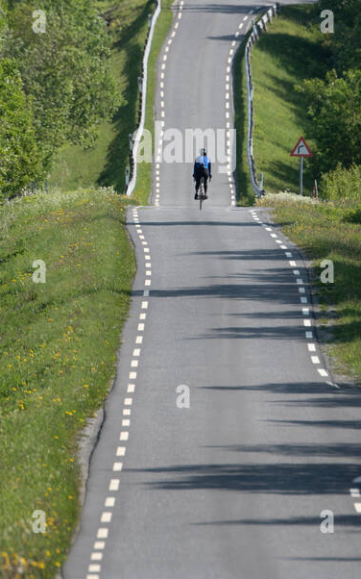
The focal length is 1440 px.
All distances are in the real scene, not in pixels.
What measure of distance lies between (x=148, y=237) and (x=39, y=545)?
1292 inches

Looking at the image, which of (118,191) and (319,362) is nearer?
(319,362)

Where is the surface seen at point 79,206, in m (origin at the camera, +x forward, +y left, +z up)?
(60.51, 4.26, 3.49)

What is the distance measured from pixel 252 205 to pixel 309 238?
15401mm

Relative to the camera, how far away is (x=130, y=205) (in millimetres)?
64461

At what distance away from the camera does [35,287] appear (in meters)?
45.9

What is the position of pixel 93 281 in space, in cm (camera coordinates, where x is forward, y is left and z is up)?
(4356, 262, 25)

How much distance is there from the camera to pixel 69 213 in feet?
192

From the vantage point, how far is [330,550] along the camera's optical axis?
2081cm

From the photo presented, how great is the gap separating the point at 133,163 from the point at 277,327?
38097 mm

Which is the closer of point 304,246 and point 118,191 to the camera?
point 304,246

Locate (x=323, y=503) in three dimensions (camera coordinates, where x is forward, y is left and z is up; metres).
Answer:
(23.55, -2.30, -3.44)

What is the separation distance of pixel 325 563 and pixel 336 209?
1744 inches

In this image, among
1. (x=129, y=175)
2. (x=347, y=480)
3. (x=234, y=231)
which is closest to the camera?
(x=347, y=480)

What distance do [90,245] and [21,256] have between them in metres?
3.92

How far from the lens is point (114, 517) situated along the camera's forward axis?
74.2 feet

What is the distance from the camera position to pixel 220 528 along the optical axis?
2190 centimetres

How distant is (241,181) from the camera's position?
7397 cm

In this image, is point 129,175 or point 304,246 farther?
point 129,175

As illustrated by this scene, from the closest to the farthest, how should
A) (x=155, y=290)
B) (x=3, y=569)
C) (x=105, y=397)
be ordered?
1. (x=3, y=569)
2. (x=105, y=397)
3. (x=155, y=290)

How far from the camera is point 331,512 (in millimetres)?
23017

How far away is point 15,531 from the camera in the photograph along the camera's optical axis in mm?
20752

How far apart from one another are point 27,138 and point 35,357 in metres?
32.7
